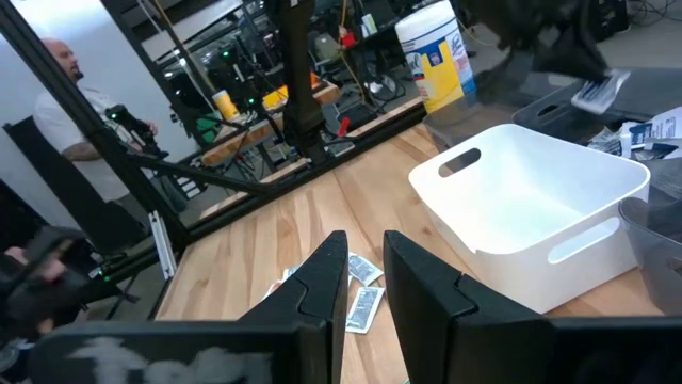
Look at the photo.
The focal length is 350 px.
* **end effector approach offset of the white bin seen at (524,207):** 10.4in
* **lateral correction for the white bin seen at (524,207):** Right
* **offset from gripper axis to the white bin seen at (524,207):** Right: 7.8in and down: 3.8in
